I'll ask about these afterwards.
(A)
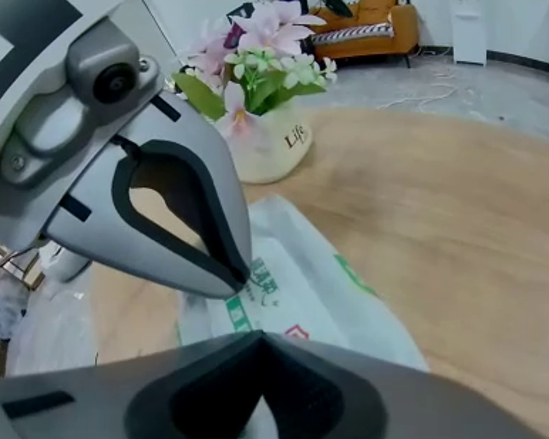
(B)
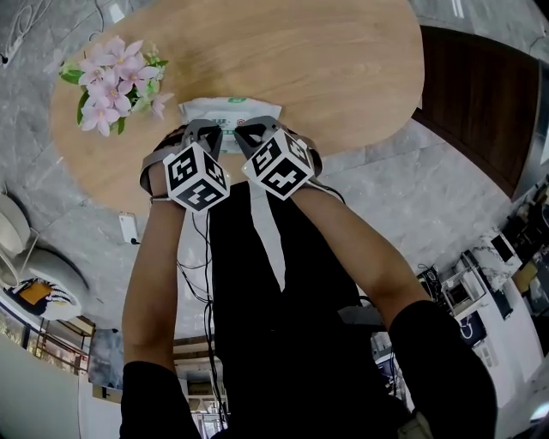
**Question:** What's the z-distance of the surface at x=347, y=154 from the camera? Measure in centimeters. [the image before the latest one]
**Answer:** Around 25.0 cm

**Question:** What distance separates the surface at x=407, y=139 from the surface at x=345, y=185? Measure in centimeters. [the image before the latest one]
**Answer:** Around 10.5 cm

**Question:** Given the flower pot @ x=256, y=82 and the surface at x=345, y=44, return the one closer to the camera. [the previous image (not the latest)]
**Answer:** The flower pot @ x=256, y=82

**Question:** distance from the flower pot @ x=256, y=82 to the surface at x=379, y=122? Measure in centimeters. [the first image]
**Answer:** Around 18.9 cm

